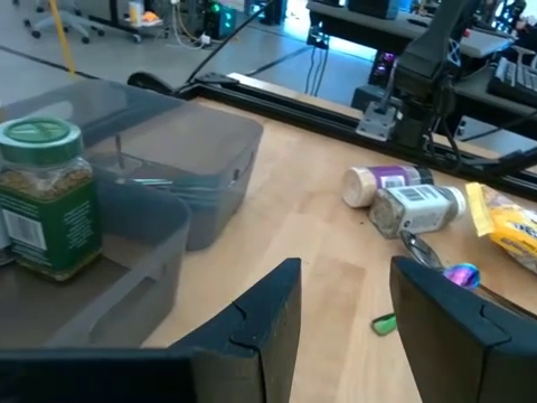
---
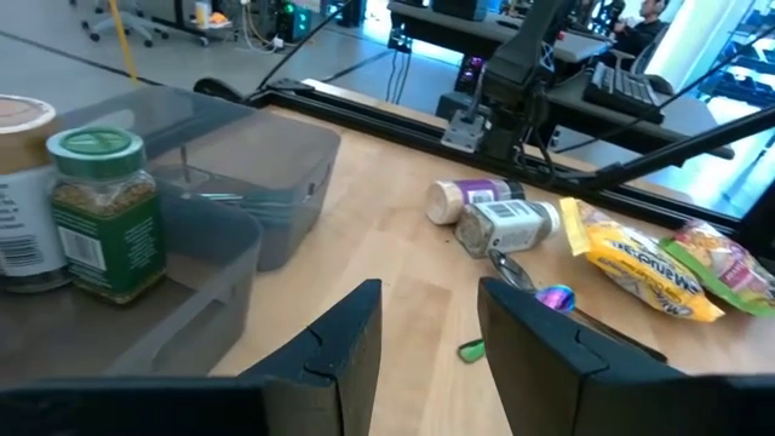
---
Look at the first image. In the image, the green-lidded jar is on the left.
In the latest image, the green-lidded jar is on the left.
